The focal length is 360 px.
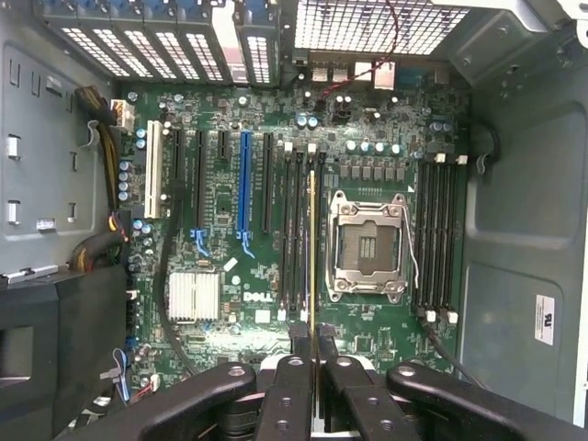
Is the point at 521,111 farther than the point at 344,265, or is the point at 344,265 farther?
the point at 344,265

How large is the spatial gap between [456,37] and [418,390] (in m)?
0.254

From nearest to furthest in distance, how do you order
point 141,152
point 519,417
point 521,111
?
point 519,417 < point 521,111 < point 141,152

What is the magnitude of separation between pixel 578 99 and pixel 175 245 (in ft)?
1.037

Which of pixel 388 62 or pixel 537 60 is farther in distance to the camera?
pixel 388 62

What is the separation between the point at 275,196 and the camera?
1.096 ft

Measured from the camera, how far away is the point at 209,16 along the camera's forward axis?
8.69 inches

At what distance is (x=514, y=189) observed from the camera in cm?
27.6

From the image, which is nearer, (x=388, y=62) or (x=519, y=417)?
(x=519, y=417)

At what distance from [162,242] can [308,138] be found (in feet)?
0.542

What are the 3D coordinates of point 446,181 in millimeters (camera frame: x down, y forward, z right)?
(-41, 336, 144)

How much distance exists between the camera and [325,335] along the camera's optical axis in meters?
0.143

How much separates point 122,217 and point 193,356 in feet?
0.468

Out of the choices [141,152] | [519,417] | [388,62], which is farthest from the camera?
[141,152]

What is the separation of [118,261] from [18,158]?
0.390 feet

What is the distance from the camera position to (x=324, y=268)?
1.104 feet

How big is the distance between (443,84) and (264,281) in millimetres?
240

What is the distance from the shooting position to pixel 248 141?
0.326 metres

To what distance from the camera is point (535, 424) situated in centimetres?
7.7

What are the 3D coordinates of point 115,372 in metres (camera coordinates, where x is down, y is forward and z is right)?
(0.100, 0.243, -0.121)

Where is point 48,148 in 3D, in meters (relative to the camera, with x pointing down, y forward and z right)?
(-0.052, 0.241, -0.165)

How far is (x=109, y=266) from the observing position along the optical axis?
29.1 centimetres

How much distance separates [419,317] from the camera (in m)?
0.327
